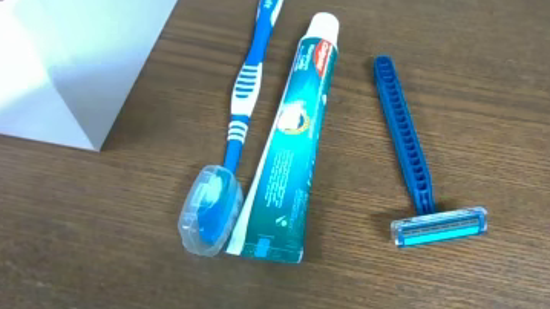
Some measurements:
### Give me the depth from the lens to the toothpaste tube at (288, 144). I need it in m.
0.239

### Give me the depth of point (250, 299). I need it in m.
0.216

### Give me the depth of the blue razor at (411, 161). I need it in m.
0.239

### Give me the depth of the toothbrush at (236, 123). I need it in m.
0.258

